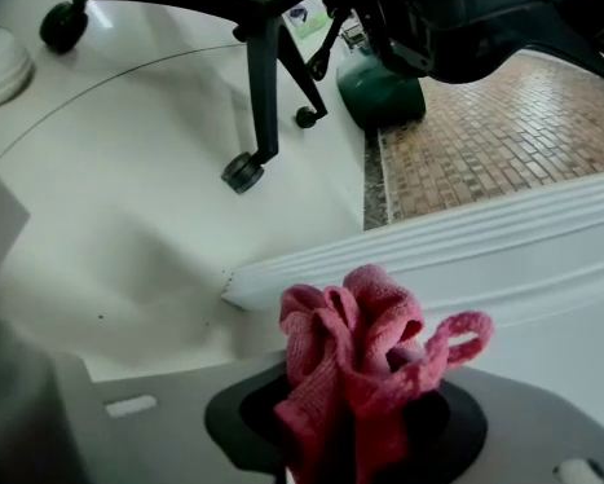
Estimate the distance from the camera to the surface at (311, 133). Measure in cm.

65.9 cm.

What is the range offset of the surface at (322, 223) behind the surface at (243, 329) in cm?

27.6 cm.

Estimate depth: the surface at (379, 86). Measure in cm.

105.4 cm.

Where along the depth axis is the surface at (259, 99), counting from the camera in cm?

28.7 cm.

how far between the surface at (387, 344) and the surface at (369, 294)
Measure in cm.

3.0 cm.

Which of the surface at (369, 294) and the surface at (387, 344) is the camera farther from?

The surface at (369, 294).

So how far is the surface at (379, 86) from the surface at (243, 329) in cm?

152.9 cm.

